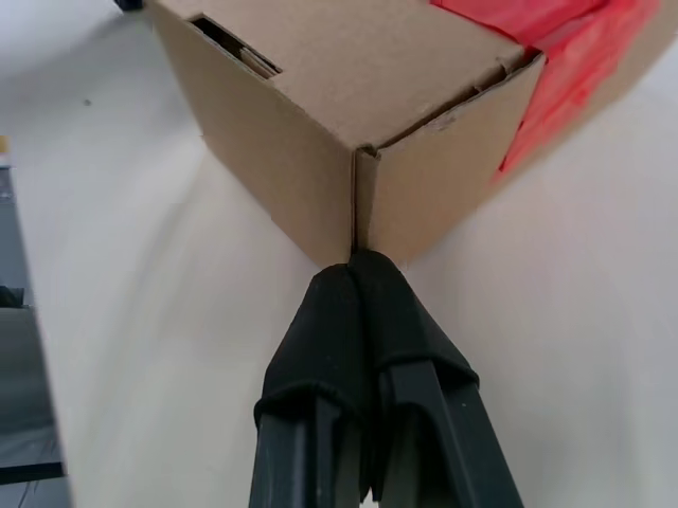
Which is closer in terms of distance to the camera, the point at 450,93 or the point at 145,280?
the point at 450,93

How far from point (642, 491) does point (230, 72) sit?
0.158 metres

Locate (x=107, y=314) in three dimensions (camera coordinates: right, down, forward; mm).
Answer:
(-85, 25, 158)

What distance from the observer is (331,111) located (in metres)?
0.081

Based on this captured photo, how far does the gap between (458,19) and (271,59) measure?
0.149 feet

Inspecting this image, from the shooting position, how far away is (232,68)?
9.8 centimetres

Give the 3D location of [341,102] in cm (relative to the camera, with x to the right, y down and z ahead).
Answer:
(0.2, -2.9, 8.2)

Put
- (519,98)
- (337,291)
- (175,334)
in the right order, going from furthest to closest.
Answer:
(175,334), (519,98), (337,291)

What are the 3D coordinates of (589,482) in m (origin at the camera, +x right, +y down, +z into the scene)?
(0.075, 0.067, 0.117)

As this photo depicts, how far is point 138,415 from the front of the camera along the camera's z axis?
0.134 meters

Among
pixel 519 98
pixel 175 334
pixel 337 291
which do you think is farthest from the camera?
pixel 175 334

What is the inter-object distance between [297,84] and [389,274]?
4.4cm

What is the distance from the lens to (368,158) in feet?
0.244

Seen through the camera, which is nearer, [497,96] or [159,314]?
[497,96]

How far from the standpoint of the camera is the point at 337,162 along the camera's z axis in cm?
8.1

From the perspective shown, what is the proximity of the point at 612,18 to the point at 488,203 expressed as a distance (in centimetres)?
6.7

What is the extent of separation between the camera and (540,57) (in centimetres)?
9.4

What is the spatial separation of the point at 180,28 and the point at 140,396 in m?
0.114

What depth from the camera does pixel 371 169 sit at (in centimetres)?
7.6

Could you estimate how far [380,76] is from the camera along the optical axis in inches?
3.40

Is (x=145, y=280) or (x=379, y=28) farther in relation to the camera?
(x=145, y=280)

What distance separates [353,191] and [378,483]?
52mm

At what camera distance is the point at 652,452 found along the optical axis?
4.70 inches
